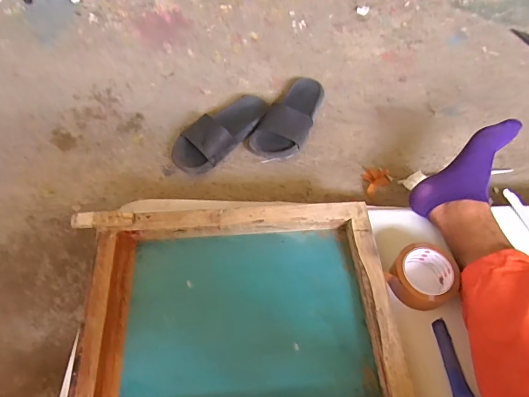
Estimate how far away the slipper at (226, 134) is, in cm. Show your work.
Opposite edges: (178, 167), (256, 96)
Physical size across the view ≈ 24.8 cm
Apparent size = √((256 - 178)² + (167 - 96)²) = 105 px
Focal length ≈ 390 px
Depth = focal length × physical size / apparent size = 390 × 24.8 / 105 = 92.1 cm
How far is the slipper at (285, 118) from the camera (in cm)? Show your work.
Opposite edges: (317, 81), (262, 157)
Physical size across the view ≈ 22.5 cm
Apparent size = √((317 - 262)² + (157 - 81)²) = 94 px
Depth = focal length × physical size / apparent size = 390 × 22.5 / 94 = 93.4 cm
